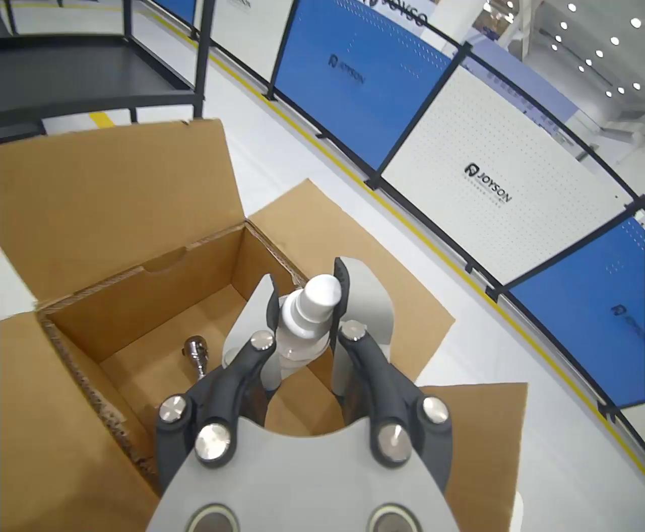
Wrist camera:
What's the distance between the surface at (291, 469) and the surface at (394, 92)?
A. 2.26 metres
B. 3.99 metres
A
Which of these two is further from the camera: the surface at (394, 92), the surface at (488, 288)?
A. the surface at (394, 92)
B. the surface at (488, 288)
B
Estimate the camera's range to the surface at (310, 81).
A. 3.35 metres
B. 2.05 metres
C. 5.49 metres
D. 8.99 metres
B
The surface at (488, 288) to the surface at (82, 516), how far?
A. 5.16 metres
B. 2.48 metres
B
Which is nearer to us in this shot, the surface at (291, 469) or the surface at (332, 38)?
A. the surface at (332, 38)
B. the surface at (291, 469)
B
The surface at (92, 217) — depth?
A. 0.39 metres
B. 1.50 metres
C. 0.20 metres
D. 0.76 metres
C
